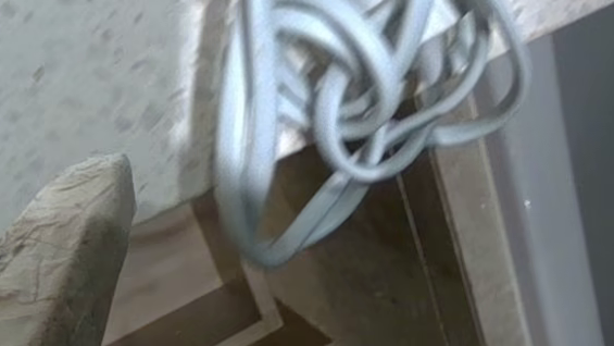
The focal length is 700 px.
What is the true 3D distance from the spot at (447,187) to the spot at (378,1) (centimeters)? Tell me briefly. Looks like 38.9 cm.
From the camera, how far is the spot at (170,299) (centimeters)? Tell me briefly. 77.4 cm.
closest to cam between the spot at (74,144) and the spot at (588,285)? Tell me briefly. The spot at (74,144).
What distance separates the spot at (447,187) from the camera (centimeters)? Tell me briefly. 53.3 cm.
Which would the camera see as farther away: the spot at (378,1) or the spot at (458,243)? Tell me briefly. The spot at (458,243) is deeper.
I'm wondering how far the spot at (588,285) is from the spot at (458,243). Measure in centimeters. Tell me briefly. I get 12.4 cm.
